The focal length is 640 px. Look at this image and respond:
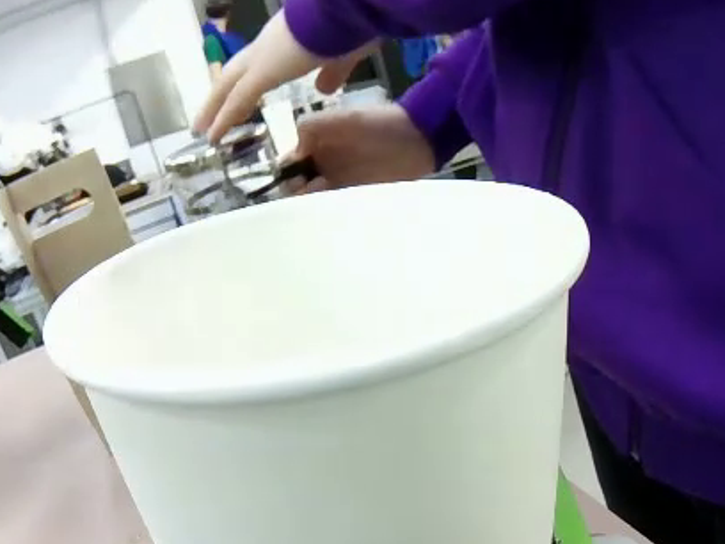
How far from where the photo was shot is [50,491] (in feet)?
1.44

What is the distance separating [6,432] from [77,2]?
240.66 inches

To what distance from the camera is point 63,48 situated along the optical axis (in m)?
5.51

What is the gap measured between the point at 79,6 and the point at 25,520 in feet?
20.58

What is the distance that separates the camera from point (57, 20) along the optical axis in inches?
213.91

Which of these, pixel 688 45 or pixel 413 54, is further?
pixel 413 54

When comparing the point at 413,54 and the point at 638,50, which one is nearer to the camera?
the point at 638,50

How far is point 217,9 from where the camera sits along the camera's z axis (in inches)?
162.90

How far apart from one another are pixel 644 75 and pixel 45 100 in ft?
20.80

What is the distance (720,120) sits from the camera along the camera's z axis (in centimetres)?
22.9

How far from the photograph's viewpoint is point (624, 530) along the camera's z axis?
10.53 inches

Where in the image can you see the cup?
(336, 434)

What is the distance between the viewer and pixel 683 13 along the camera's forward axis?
0.755 feet

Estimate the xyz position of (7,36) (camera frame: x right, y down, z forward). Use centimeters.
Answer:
(-333.6, -231.9, 528.3)

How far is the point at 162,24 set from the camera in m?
5.81

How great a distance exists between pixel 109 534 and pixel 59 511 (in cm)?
6.8

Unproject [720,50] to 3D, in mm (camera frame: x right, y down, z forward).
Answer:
(142, -90, 222)
